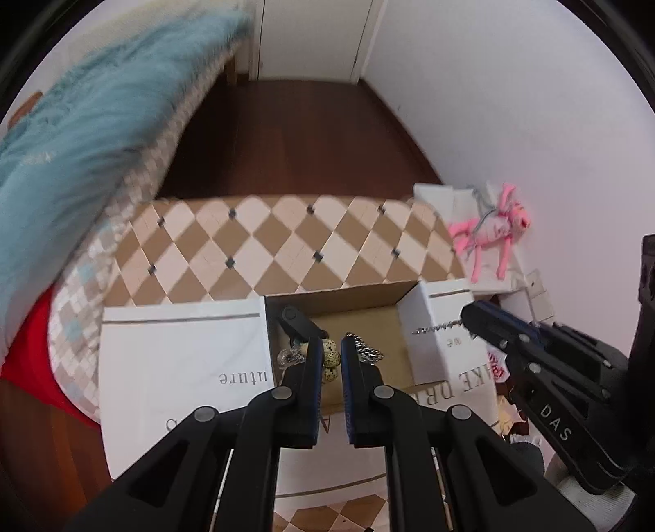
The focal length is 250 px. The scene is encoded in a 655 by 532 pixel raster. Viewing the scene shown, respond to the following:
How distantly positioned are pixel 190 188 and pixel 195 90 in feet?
1.436

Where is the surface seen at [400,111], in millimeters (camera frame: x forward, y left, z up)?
(1313, -458, 1072)

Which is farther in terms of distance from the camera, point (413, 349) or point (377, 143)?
point (377, 143)

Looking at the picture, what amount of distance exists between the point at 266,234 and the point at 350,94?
187.5 cm

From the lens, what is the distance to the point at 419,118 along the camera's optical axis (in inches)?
45.13

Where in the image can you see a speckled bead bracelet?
(330,360)

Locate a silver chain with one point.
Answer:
(368, 349)

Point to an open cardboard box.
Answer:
(360, 293)

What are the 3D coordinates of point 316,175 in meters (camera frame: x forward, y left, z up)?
(1.073, 0.059, 0.466)

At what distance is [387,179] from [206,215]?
1.015 meters

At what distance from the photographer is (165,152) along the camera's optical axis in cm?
43.4

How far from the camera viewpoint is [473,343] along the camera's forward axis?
33.4 cm

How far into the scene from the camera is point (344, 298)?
0.921ft

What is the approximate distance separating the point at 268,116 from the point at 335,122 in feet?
1.331

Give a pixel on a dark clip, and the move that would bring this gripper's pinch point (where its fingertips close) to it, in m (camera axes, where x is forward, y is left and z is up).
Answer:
(296, 321), offset (0.117, 0.033, -0.009)

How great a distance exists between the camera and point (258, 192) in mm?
968

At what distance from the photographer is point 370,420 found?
70 millimetres

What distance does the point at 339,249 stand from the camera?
36.2 cm

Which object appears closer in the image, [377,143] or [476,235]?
[476,235]

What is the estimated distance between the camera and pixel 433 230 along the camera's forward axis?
0.419 m

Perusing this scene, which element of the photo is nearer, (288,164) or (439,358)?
(439,358)
